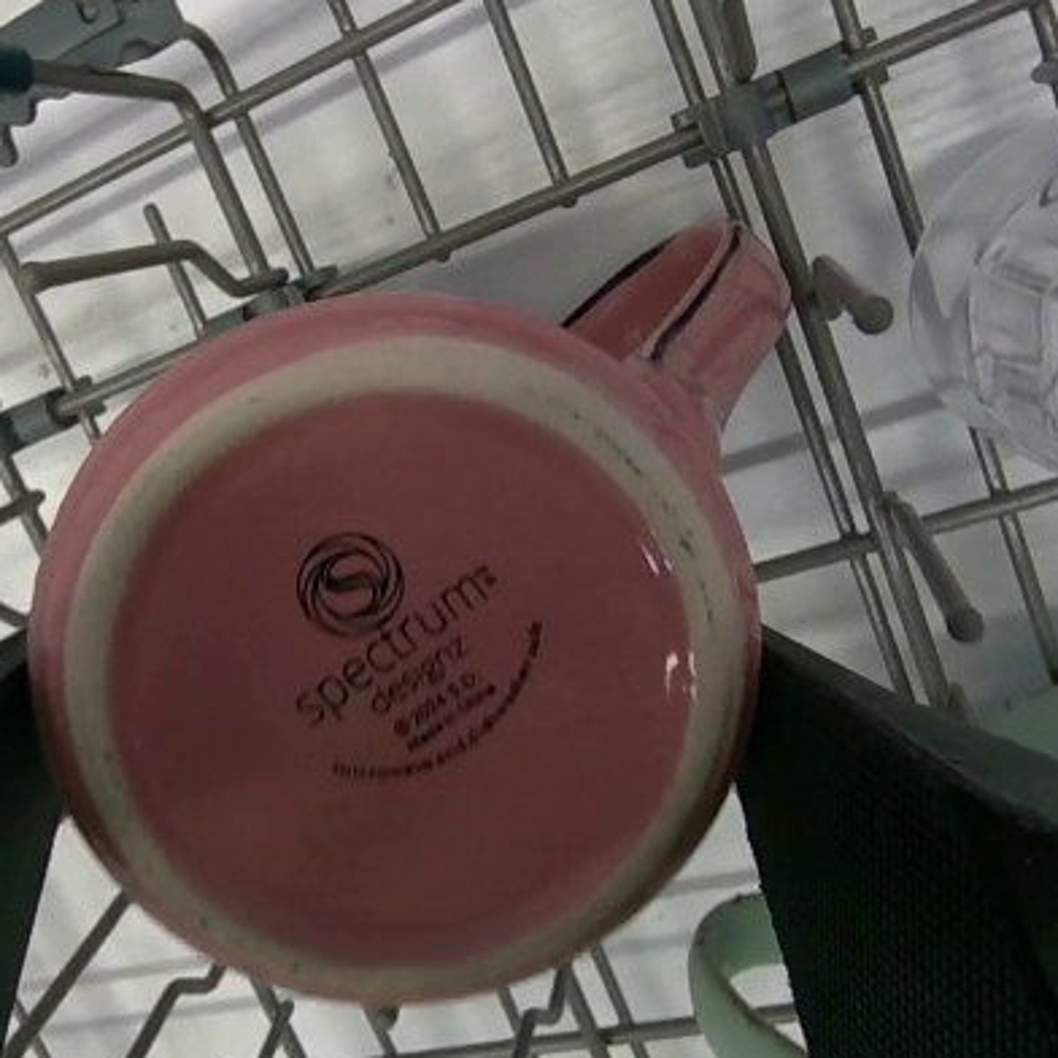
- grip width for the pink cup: 8.2cm
